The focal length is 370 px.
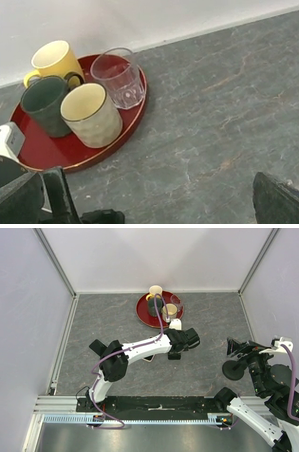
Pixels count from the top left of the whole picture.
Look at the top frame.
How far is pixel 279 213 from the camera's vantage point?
4.61 inches

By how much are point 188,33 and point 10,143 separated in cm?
53.8

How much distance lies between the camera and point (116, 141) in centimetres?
63.1

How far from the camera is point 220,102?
0.649m

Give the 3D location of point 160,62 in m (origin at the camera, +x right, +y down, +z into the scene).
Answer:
(0.024, -0.102, 0.776)

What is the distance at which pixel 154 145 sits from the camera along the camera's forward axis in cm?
63.3

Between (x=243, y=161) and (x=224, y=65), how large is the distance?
22.1 centimetres

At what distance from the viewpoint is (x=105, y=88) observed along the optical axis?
24.72 inches

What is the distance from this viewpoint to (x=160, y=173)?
0.591 m

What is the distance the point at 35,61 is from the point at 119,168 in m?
0.282

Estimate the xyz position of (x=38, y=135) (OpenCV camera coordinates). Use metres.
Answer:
(-0.223, 0.047, 0.744)

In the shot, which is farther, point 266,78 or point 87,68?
point 87,68

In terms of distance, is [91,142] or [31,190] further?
[91,142]

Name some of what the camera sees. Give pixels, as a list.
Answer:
- clear glass [119,77]

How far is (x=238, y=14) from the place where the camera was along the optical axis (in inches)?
31.15

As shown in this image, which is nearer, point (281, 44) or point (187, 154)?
point (187, 154)

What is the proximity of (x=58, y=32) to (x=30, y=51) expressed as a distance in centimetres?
9.4

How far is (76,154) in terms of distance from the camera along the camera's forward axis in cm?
67.4
